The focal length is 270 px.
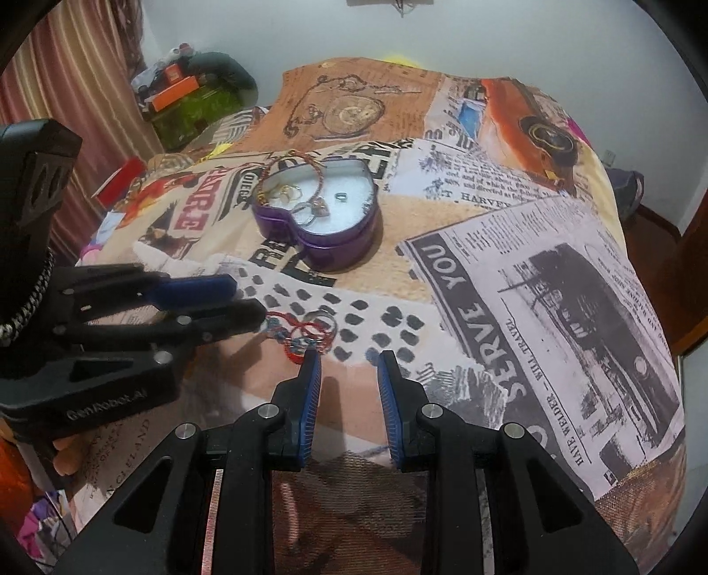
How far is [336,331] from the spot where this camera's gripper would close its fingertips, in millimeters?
33

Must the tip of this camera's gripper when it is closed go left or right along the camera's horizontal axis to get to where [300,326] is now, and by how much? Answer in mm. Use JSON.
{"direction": "left", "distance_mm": 28}

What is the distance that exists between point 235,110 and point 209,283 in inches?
72.17

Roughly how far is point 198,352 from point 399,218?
0.582ft

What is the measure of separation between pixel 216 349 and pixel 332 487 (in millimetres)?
103

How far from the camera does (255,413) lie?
73mm

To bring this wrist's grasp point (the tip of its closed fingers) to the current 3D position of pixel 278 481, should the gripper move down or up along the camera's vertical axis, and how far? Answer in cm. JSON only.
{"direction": "down", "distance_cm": 4.7}

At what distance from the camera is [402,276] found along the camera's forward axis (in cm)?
17.6

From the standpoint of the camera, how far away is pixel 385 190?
0.765 feet

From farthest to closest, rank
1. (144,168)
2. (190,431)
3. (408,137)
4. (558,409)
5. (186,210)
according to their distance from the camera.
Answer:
(144,168) → (408,137) → (186,210) → (558,409) → (190,431)

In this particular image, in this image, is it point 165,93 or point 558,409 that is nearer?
point 558,409

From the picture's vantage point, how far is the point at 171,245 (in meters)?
0.245

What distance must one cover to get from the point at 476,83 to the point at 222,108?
146.8 cm

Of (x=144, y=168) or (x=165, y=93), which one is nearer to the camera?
(x=144, y=168)

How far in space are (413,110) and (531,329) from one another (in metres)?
0.464

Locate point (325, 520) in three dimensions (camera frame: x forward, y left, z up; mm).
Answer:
(79, 8, -89)

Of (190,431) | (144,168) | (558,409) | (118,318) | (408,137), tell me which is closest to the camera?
(190,431)

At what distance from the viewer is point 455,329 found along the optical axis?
14.5cm

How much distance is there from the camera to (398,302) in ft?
0.535

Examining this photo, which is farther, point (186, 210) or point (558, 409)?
point (186, 210)

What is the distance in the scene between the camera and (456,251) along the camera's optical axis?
0.183 meters

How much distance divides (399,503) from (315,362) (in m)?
0.069

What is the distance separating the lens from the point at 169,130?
120.6 cm

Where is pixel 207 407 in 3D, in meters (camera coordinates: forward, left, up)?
(0.125, 0.074, -0.062)

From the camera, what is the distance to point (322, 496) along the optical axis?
91mm

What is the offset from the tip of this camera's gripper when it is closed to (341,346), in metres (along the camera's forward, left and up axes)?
(0.022, 0.003, 0.007)

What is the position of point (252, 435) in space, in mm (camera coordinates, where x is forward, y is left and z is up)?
(64, 25, -38)
